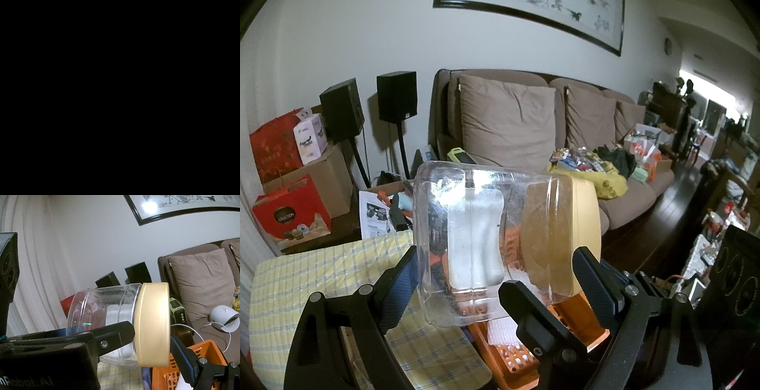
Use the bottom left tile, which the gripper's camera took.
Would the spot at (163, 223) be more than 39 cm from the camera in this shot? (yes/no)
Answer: Yes
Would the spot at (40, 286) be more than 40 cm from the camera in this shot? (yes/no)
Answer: Yes
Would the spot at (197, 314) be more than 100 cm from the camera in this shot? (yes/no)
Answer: No
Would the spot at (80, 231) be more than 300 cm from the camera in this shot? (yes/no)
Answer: No
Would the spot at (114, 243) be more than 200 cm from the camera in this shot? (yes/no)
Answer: No
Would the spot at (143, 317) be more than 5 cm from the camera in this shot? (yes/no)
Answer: Yes
